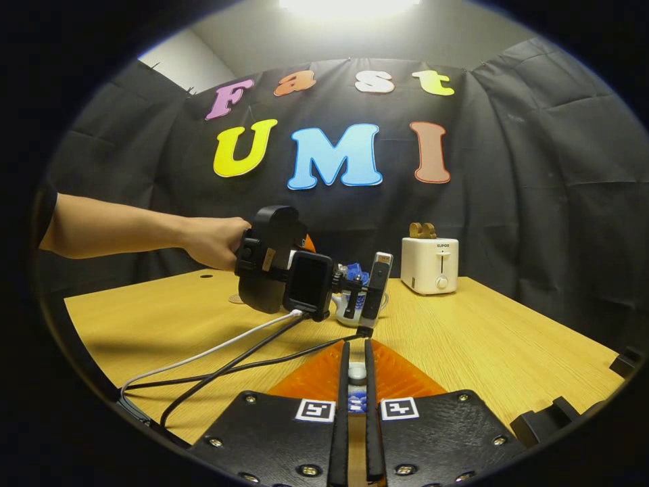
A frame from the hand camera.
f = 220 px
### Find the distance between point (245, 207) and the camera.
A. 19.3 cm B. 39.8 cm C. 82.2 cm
C.

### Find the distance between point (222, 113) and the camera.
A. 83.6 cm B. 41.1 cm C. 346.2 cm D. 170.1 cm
A.

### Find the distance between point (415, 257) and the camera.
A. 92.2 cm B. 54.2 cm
B.

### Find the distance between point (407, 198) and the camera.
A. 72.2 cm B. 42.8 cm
A.

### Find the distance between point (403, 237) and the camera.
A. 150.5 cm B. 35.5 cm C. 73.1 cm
C.

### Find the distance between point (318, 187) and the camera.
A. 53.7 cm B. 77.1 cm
B.

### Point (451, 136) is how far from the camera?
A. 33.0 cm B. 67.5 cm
B.

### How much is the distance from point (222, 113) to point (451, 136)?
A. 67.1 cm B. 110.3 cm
B.

